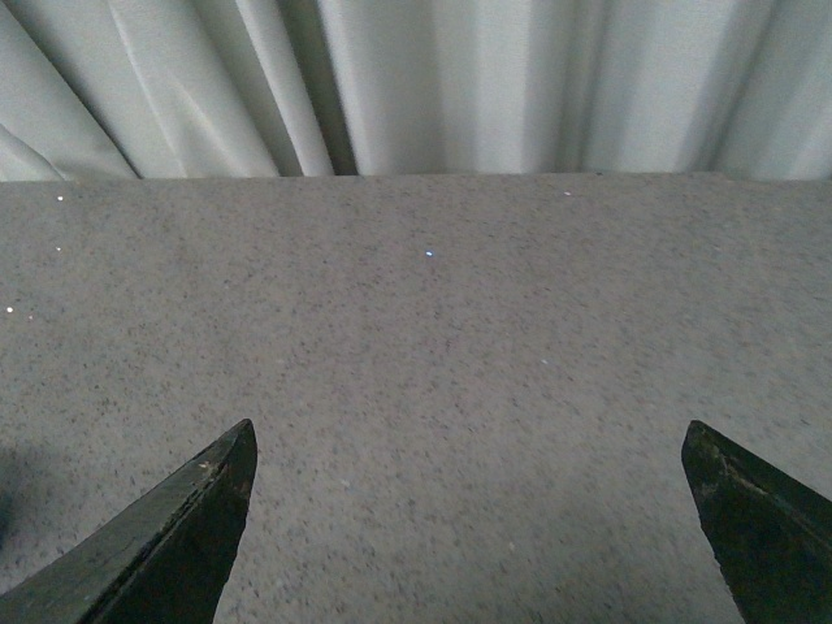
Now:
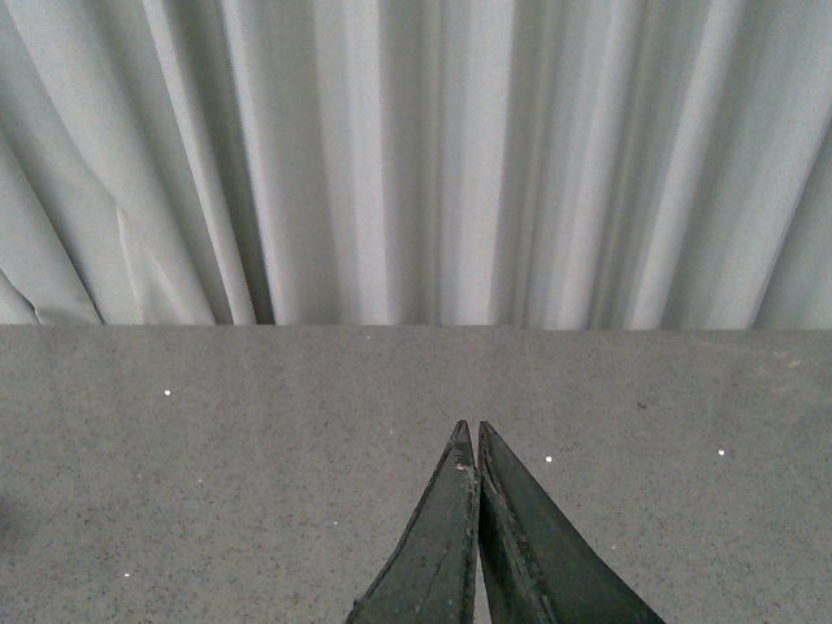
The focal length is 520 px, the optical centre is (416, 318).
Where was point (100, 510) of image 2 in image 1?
[158, 474]
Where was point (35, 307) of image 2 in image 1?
[51, 161]
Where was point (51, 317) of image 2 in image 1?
[75, 173]
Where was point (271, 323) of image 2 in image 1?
[353, 174]
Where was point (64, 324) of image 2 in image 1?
[93, 181]
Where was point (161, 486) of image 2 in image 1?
hidden
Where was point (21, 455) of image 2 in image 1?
[58, 382]
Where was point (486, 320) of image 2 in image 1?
[672, 166]
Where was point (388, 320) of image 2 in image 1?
[520, 167]
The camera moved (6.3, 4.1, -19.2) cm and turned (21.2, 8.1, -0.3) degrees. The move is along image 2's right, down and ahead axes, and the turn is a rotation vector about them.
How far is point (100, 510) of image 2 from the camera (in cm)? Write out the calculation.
In image 1: (158, 474)
Lens distortion: small
Without the rotation = (158, 474) rotated by (-21.2, -8.1, 0.3) degrees = (-18, 753)
Parallax in y = 753 - 510 = 243 px
Pixels from centre = 753 - 318 = 435 px
Depth = (focal length * move down - pixels from centre * move ahead) / parallax = (520 * 4.1 - 435 * (-19.2)) / 243 = (2132 - (-8352)) / 243 = 10484 / 243 = 43.1 cm
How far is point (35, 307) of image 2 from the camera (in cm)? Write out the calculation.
In image 1: (51, 161)
Lens distortion: small
Without the rotation = (51, 161) rotated by (-21.2, -8.1, 0.3) degrees = (-51, 350)
Parallax in x = -51 - 35 = -86 px
Pixels from centre = -51 - 416 = -467 px
Depth = (focal length * move right - pixels from centre * move ahead) / parallax = (520 * 6.3 - (-467) * (-19.2)) / (-86) = (3276 - 8966.4) / (-86) = -5690.4 / (-86) = 66.2 cm
